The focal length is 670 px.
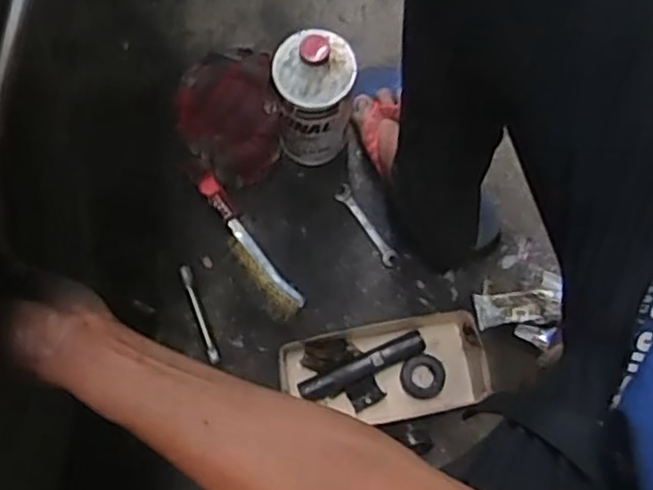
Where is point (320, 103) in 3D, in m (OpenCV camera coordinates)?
(-0.007, -0.143, 0.696)

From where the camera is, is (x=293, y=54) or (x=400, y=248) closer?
(x=293, y=54)

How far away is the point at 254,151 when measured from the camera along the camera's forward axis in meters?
0.838

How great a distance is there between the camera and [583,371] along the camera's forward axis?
48.0 cm

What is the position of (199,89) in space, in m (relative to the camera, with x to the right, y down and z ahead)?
(-0.167, -0.202, 0.884)

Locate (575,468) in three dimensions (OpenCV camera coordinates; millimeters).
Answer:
(150, 135, 409)

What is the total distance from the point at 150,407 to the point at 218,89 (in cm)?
59.8

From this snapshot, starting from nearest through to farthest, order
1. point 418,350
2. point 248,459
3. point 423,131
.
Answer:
1. point 248,459
2. point 423,131
3. point 418,350

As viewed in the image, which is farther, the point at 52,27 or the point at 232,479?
the point at 52,27

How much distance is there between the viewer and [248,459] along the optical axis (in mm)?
340

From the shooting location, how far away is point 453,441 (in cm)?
78.5

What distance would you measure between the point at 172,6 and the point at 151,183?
0.263 metres

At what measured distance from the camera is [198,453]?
0.348 m

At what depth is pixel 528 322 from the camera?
806 mm

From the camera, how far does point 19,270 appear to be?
0.412 m

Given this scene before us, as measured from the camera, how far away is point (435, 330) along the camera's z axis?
0.812m

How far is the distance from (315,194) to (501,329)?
0.910ft

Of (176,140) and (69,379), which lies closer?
(69,379)

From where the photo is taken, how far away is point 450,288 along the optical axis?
32.88 inches

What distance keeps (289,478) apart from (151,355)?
111mm

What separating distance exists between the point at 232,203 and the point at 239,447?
0.519 meters

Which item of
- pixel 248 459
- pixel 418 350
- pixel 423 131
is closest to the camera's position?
pixel 248 459

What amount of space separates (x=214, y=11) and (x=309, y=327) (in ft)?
1.459
